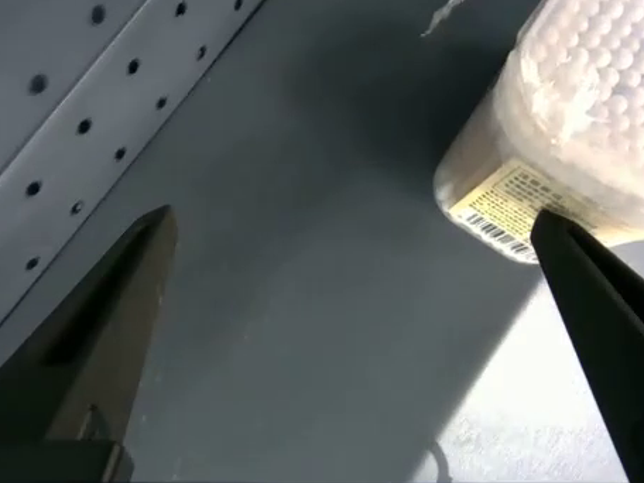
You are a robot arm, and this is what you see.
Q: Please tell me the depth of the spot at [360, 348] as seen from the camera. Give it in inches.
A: approximately 6.7 inches
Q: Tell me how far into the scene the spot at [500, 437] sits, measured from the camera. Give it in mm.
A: approximately 164 millimeters
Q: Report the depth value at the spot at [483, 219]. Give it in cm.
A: approximately 14.9 centimeters
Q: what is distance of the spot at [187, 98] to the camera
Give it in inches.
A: approximately 7.5 inches
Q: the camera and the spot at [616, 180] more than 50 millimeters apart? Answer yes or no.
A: yes
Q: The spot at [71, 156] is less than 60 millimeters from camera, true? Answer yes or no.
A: no
